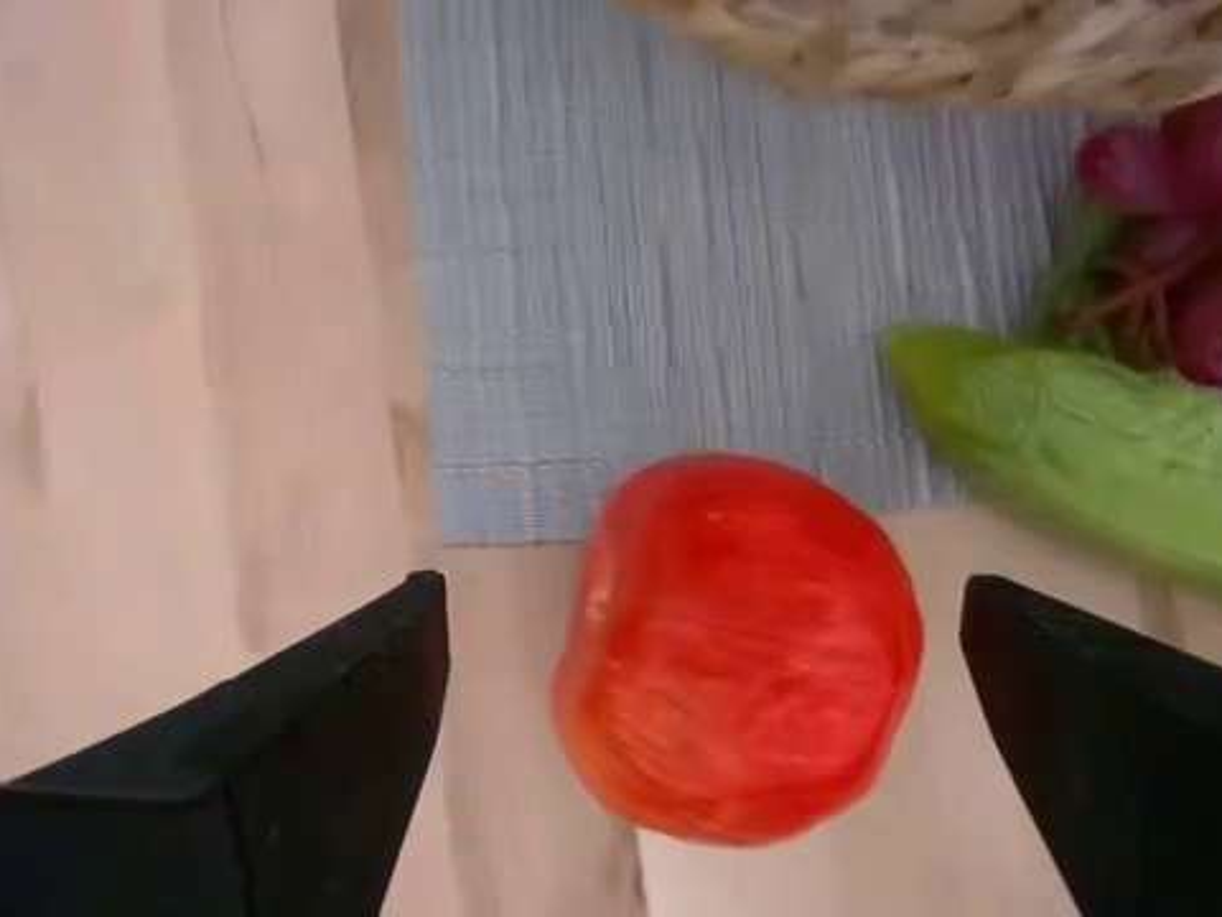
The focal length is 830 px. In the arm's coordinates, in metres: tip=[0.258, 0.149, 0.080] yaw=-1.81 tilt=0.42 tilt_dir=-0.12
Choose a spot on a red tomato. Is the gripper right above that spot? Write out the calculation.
Red tomato: at (739, 648)
Where the gripper would land: (712, 585)
Offset right in the picture ≈ 0.004 m
Offset up in the picture ≈ -0.009 m
Picture right, in the arm's axes = (cos(yaw), sin(yaw)) = (cos(-1.81), sin(-1.81)) = (-0.237, -0.972)
Picture up, in the arm's axes = (-sin(yaw), cos(yaw)) = (0.972, -0.237)
Move = offset right × picture right + offset up × picture up = 0.004 × (-0.237, -0.972) + (-0.009) × (0.972, -0.237) = (-0.010, -0.002) m
Target = tip + move = (0.258, 0.149) + (-0.010, -0.002) = (0.248, 0.147) m
Distance to move = √((-0.010)² + (-0.002)²) = 0.010 m
Lined up (within 0.02 m)? 0.010 < 0.02, so yes
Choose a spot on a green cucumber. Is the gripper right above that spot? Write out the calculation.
Green cucumber: at (1179, 497)
Where the gripper would land: (712, 585)
Offset right in the picture ≈ 0.095 m
Offset up in the picture ≈ 0.015 m
Picture right, in the arm's axes = (cos(yaw), sin(yaw)) = (cos(-1.81), sin(-1.81)) = (-0.237, -0.972)
Picture up, in the arm's axes = (-sin(yaw), cos(yaw)) = (0.972, -0.237)
Move = offset right × picture right + offset up × picture up = 0.095 × (-0.237, -0.972) + 0.015 × (0.972, -0.237) = (-0.008, -0.096) m
Target = tip + move = (0.258, 0.149) + (-0.008, -0.096) = (0.250, 0.053) m
Distance to move = √((-0.008)² + (-0.096)²) = 0.096 m
Lined up (within 0.02 m)? 0.096 ≥ 0.02, so no
